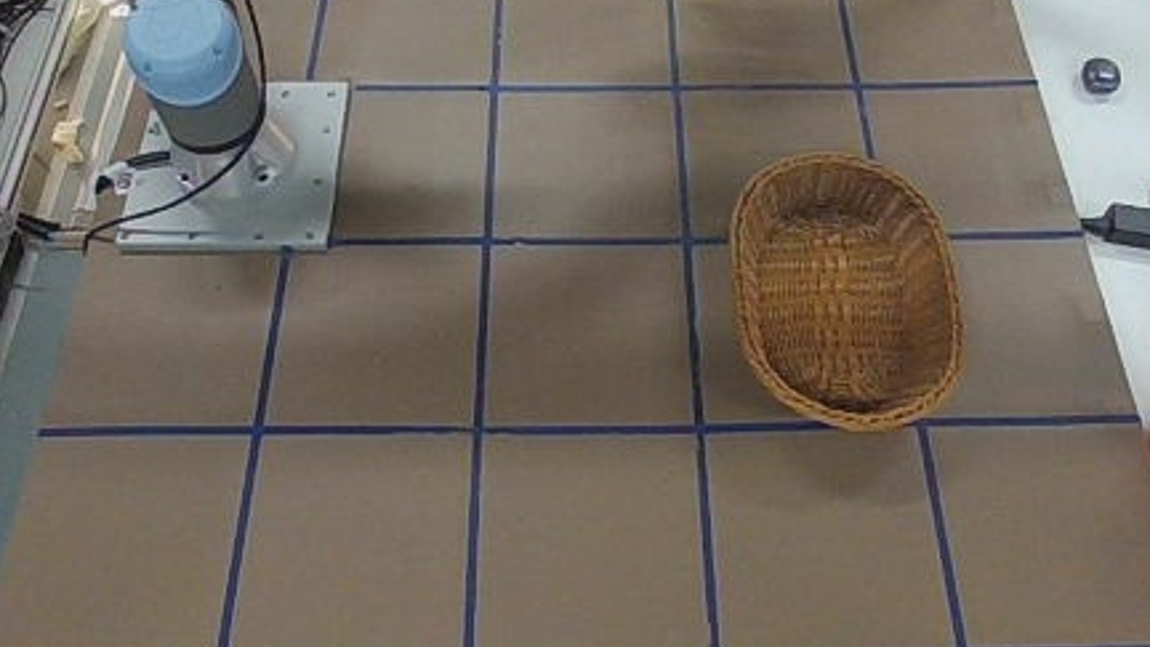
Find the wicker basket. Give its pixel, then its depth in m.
(847, 275), 1.133 m
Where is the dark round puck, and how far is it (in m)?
(1098, 75), 1.385 m
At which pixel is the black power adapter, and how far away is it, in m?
(1140, 224), 1.258 m
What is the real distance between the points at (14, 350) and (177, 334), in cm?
114.3
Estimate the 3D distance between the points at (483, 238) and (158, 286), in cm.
38.3
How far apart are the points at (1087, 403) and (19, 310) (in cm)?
199.5
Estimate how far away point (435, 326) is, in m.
1.12
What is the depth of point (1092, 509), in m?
1.01
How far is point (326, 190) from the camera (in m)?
1.21
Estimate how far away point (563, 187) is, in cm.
121.9
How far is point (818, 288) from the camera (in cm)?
112.3
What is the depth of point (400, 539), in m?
1.00
